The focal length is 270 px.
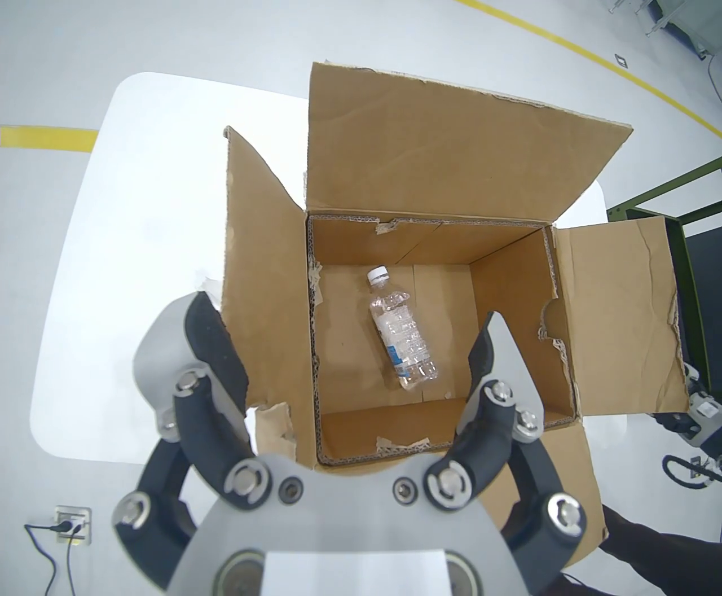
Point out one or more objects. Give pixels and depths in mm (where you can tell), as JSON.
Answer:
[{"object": "cardboard box", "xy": [440, 152], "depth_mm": 233}, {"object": "water bottle", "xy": [402, 333]}]

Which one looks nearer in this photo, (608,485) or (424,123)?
(424,123)

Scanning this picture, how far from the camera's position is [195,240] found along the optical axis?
38.6cm

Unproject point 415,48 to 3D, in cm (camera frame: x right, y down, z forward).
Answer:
(35.1, -136.1, 137.7)

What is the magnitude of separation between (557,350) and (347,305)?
0.282 metres

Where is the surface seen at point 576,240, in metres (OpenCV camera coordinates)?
(0.286, -0.076, 0.329)

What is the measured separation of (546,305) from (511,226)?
10.9 cm

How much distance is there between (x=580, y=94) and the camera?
1.682 meters

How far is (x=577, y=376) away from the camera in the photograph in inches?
11.99

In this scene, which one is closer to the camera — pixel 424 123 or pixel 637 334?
pixel 424 123

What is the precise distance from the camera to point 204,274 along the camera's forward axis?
1.250ft

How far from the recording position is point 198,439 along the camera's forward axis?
0.226 feet

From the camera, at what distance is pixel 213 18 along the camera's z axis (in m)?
1.127

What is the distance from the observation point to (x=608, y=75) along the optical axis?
1.838 meters

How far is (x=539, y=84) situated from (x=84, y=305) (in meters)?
2.420

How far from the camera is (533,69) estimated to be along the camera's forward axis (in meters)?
1.598

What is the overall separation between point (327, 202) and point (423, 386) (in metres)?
0.307

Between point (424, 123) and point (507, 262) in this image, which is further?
point (507, 262)
